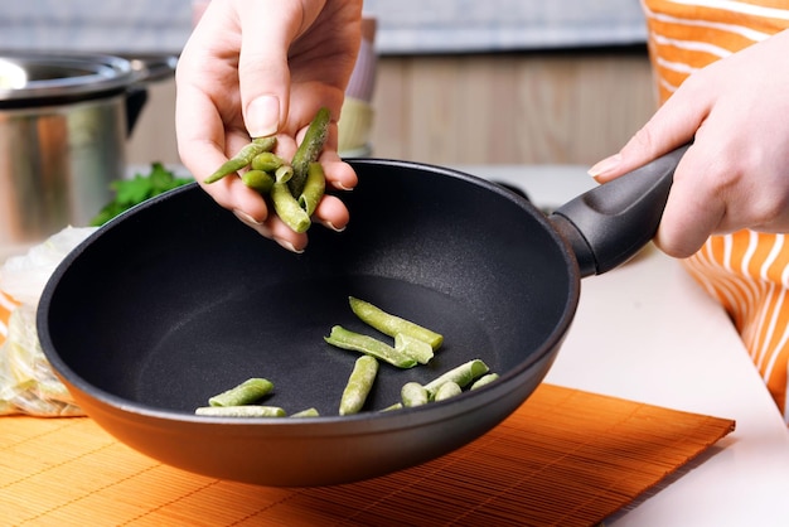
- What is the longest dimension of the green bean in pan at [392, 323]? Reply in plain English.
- I'd guess 4.8 centimeters.
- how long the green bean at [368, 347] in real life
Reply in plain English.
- 4.6 centimeters end to end.
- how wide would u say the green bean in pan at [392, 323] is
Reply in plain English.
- The green bean in pan at [392, 323]: about 1.0 centimeters.
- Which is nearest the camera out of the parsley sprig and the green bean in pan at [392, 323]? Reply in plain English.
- The green bean in pan is the nearer one.
